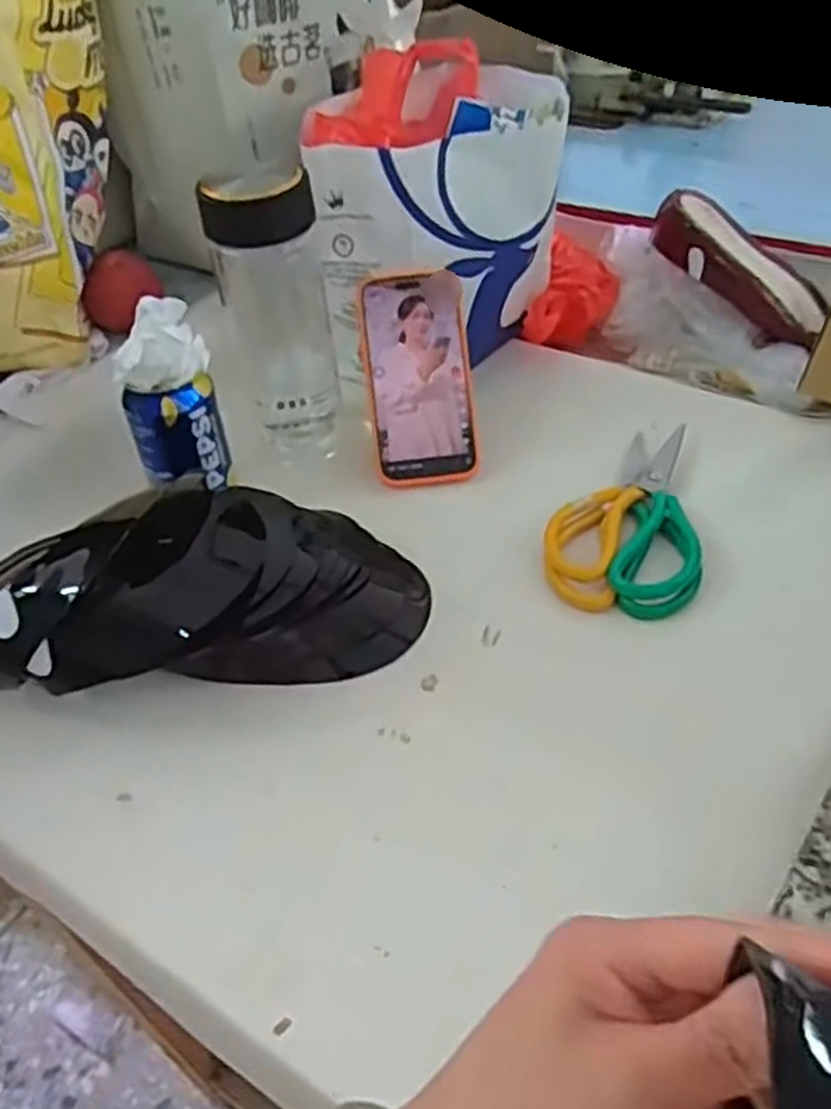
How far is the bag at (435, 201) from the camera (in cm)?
74.1
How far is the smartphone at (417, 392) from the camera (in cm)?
67.9
